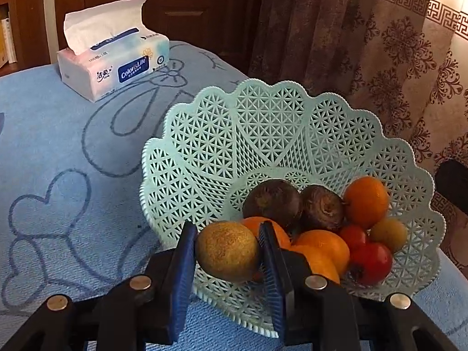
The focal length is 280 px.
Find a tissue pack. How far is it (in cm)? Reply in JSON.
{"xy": [125, 55], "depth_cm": 29.9}
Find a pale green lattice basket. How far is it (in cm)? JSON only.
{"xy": [221, 143], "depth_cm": 23.5}
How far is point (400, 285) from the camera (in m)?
0.137
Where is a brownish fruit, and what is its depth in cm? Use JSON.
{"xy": [226, 248], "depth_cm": 10.4}
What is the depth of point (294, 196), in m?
0.181
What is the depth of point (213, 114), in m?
0.231
